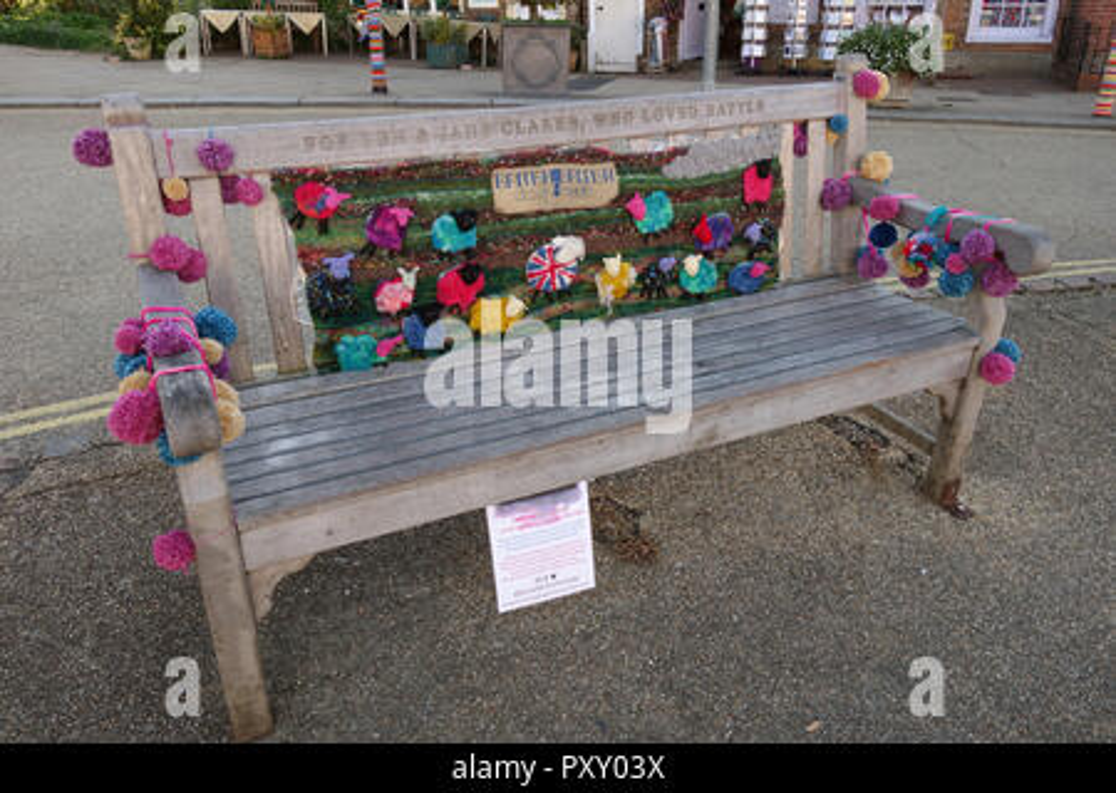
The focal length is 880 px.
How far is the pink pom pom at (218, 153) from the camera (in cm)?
236.9
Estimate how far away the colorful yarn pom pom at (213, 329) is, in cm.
221.3
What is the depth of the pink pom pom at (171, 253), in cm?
228.1
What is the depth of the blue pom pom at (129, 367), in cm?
202.7
